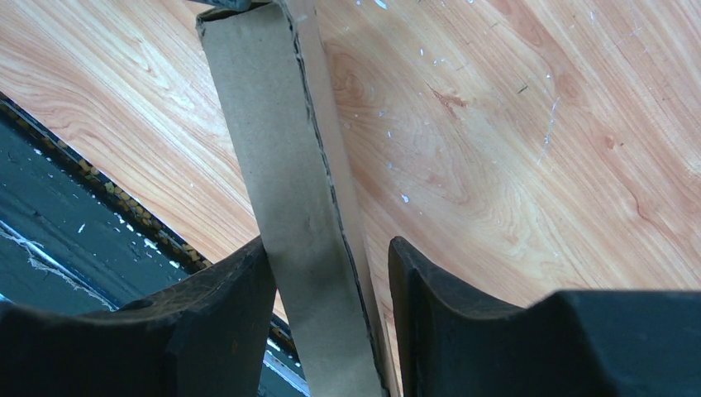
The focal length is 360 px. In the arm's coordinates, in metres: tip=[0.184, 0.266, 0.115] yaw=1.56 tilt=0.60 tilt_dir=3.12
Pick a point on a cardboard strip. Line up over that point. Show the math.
Cardboard strip: at (261, 45)
Going straight down, the gripper lands at: (332, 239)
Gap right in the image ≈ -0.016 m
Gap up in the image ≈ 0.071 m
Image right, in the arm's axes = (cos(yaw), sin(yaw)) = (cos(1.56), sin(1.56)) = (0.011, 1.000)
Image up, in the arm's axes = (-sin(yaw), cos(yaw)) = (-1.000, 0.011)
Move = gap right · image right + gap up · image up = -0.016 · (0.011, 1.000) + 0.071 · (-1.000, 0.011) = (-0.071, -0.015) m
Target = tip + move = (0.184, 0.266) + (-0.071, -0.015) = (0.113, 0.251) m
Length of the move = √((-0.071)² + (-0.015)²) = 0.073 m
Lined up before the move (within 0.02 m)? 0.073 ≥ 0.02, so no
